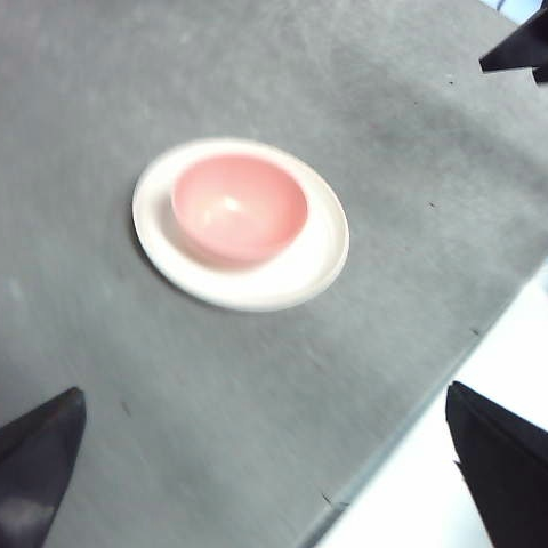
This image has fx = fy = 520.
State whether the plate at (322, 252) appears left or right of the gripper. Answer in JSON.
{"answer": "right"}

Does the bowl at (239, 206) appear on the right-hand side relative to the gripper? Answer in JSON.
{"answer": false}

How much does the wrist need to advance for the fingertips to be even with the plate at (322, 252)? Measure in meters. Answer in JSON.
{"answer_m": 0.376}

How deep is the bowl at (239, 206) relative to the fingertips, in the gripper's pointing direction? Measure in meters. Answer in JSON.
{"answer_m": 0.394}

